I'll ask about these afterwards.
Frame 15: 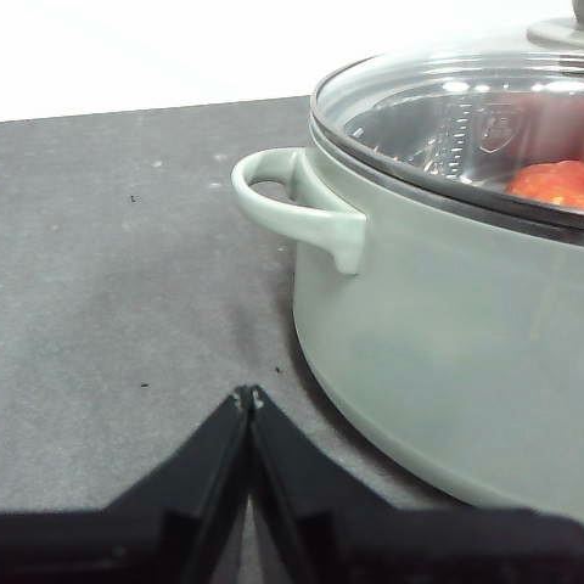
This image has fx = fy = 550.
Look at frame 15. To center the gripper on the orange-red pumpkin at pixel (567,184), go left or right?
Confirmed: right.
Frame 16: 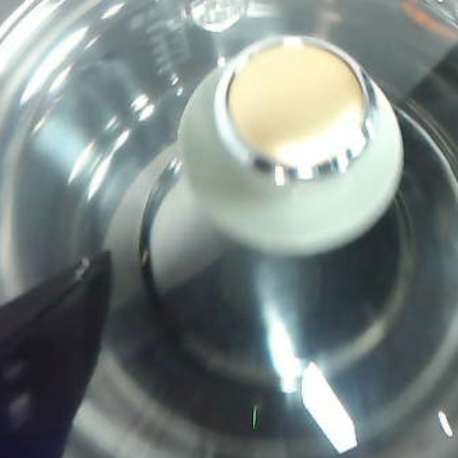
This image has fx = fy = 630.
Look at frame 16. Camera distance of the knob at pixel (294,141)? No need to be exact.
Around 172 millimeters.
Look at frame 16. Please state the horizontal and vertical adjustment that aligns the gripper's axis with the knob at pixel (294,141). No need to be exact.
Shift 0 millimeters to the right and 12 millimeters up.
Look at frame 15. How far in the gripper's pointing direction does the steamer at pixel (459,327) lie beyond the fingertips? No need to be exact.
50 millimeters from the fingertips.
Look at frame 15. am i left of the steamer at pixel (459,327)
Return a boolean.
True
